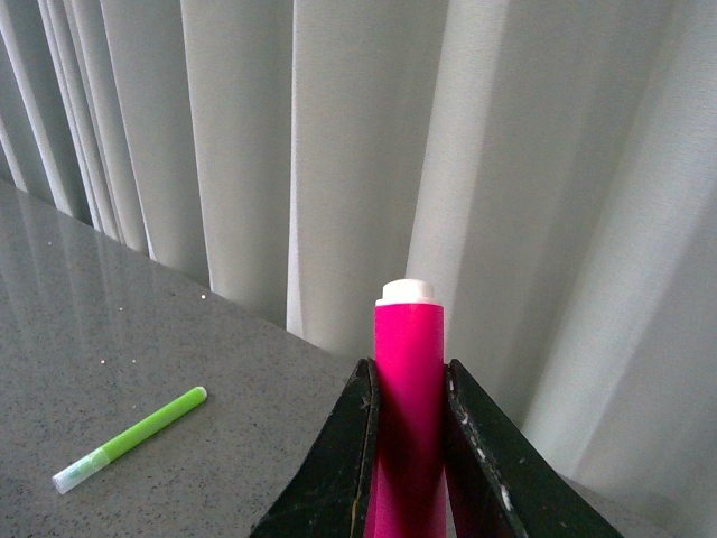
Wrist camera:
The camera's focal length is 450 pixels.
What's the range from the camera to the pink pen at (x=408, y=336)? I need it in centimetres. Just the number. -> 9.0
